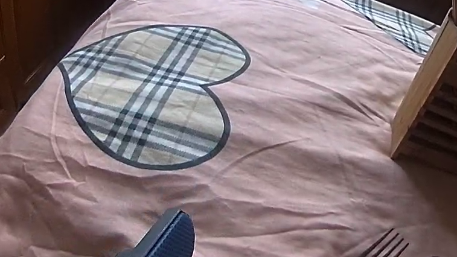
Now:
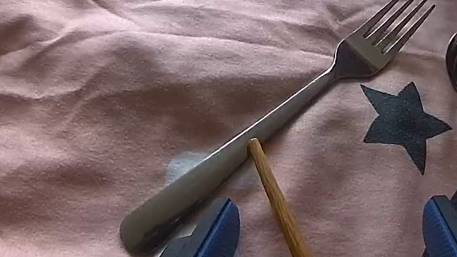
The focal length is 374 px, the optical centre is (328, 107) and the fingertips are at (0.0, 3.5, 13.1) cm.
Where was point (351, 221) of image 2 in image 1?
out of view
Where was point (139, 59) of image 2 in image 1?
out of view
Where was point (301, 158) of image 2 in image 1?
out of view
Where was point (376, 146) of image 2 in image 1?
out of view
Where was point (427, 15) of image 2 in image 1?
[402, 250]
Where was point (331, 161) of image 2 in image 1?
out of view
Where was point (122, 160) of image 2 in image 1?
out of view
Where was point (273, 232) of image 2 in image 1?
out of view
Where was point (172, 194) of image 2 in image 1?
out of view
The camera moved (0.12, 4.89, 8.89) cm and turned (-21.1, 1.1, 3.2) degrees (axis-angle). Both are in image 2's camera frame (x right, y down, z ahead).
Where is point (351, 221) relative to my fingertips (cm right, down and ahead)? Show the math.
Match in image 1: out of view, so can't triangulate
Depth by eye: about 13.0 cm
Right of the camera = (x - centre x) * depth / focal length = (351 - 328) * 13.0 / 374 = 0.8 cm
Down from the camera = (y - centre y) * depth / focal length = (221 - 107) * 13.0 / 374 = 4.0 cm
From the fingertips = (right, down, depth) - fingertips = (0.8, 4.0, 13.0) - (0.0, 3.5, 13.1) = (0.8, 0.5, -0.1) cm
Would the fingertips close on that exact spot? yes
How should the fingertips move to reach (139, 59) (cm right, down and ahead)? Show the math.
Match in image 1: out of view, so can't triangulate
Depth by eye: about 12.7 cm
Right of the camera: about -7.1 cm
Down from the camera: about -1.8 cm
From the fingertips = (right, down, depth) - fingertips = (-7.1, -1.8, 12.7) - (0.0, 3.5, 13.1) = (-7.1, -5.3, -0.4) cm
Would the fingertips close on that exact spot? no
